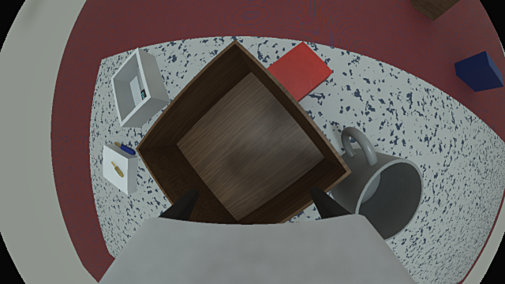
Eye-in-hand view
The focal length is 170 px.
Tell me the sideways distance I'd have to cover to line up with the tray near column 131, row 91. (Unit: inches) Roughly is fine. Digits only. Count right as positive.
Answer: -9
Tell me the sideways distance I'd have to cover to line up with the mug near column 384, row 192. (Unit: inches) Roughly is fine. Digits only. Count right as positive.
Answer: 7
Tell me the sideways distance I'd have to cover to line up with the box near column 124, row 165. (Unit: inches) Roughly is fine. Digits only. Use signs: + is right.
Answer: -9
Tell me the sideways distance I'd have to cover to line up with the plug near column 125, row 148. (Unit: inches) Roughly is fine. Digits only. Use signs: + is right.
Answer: -9
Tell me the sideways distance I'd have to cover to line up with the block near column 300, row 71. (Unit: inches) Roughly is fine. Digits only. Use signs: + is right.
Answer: 2
